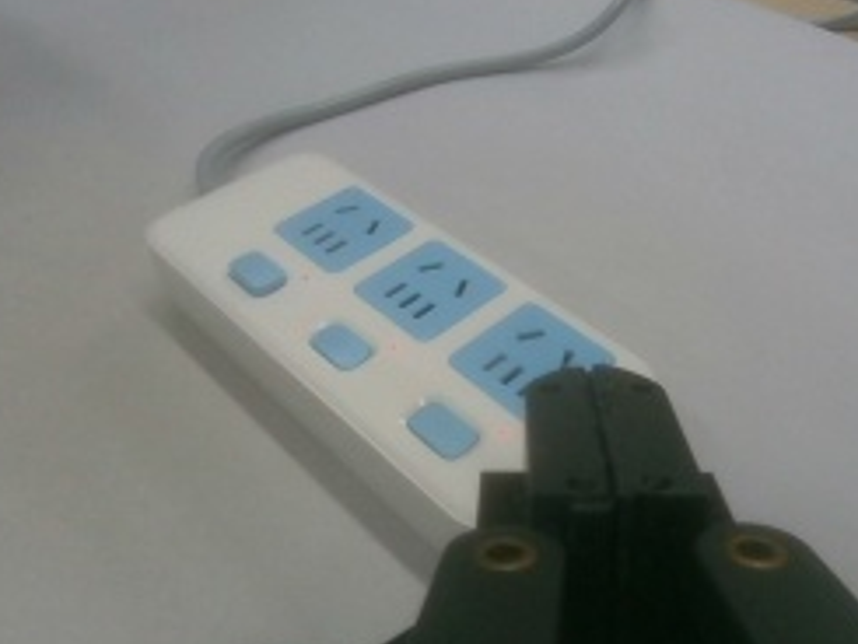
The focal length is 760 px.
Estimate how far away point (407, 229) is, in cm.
24.6
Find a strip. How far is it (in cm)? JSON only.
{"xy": [383, 330], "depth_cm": 21.6}
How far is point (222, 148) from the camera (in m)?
0.313
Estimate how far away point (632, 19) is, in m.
0.414
